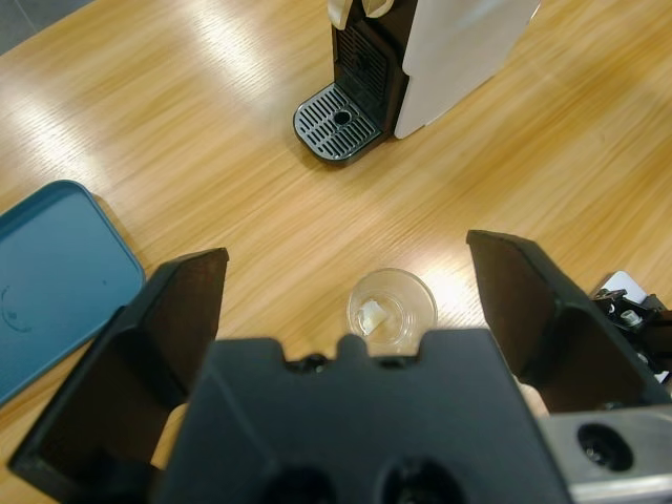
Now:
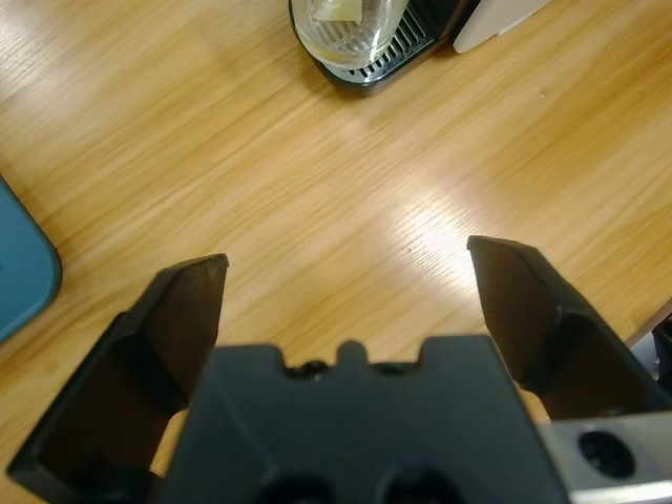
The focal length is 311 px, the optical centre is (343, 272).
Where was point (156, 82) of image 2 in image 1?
[214, 169]
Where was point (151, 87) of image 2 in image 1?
[211, 172]
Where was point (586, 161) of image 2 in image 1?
[501, 195]
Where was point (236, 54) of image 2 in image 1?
[262, 150]
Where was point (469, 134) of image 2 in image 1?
[414, 185]
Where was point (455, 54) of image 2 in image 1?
[397, 139]
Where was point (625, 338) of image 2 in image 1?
hidden
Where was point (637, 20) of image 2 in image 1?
[528, 101]
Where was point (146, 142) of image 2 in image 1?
[206, 203]
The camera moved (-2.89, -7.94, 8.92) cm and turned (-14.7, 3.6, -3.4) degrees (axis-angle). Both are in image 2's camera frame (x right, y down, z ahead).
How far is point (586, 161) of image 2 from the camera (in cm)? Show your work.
In image 1: (501, 195)
Lens distortion: small
With the camera's turn undone = (501, 195) rotated by (14.7, -3.6, 3.4) degrees = (498, 117)
Parallax in x = 498 − 586 = -88 px
Pixels from centre = 498 − 343 = 155 px
Depth = (focal length × move right − pixels from centre × move ahead) ÷ parallax = (311 × (-2.89) − 155 × 8.92) ÷ (-88) = (-898.79 − 1382.6) ÷ (-88) = -2281.39 ÷ (-88) = 25.9 cm
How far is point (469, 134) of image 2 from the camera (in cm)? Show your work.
In image 1: (414, 185)
Lens distortion: small
With the camera's turn undone = (414, 185) rotated by (14.7, -3.6, 3.4) degrees = (408, 97)
Parallax in x = 408 − 469 = -61 px
Pixels from centre = 408 − 343 = 65 px
Depth = (focal length × move right − pixels from centre × move ahead) ÷ parallax = (311 × (-2.89) − 65 × 8.92) ÷ (-61) = (-898.79 − 579.8) ÷ (-61) = -1478.59 ÷ (-61) = 24.2 cm
